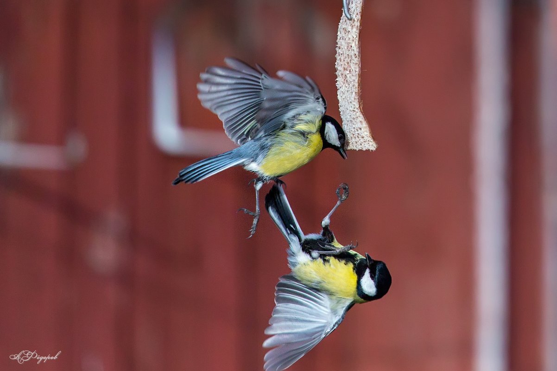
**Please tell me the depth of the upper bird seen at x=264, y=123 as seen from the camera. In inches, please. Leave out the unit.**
25.5

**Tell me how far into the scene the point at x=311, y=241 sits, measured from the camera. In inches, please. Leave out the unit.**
26.2

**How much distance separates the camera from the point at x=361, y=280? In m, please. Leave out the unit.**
0.662

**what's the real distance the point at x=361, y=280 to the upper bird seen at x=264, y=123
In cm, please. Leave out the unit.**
14.6

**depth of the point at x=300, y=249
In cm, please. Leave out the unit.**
66.3

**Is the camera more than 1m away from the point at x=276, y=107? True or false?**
false

